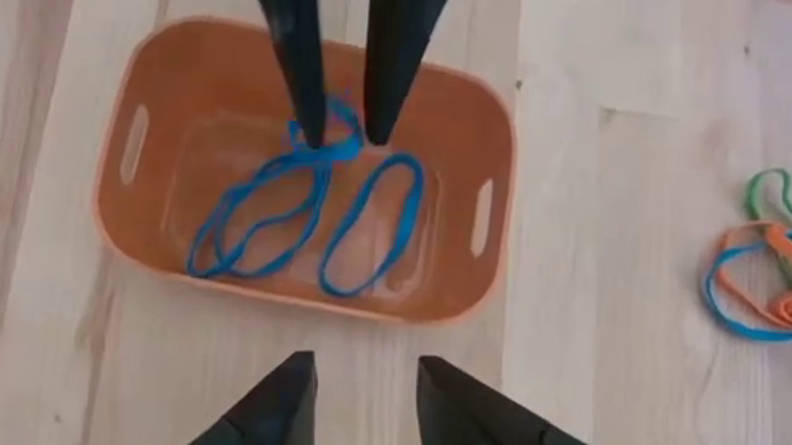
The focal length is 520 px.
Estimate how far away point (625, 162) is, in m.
0.275
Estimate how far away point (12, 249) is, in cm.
24.2
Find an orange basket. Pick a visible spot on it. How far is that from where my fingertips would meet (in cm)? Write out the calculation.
Where the fingertips would meet: at (371, 375), depth: about 10.9 cm
Orange basket: at (202, 113), depth: about 25.0 cm
Forward = object depth - fingertip depth = 25.0 - 10.9 = 14.1 cm
Right of the fingertips: about -6.7 cm
Down from the fingertips: about -10.1 cm
Total distance = sqrt(forward^2 + right^2 + down^2) = sqrt(14.1^2 + (-6.7)^2 + (-10.1)^2) = 18.6 cm
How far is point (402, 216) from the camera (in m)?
0.253
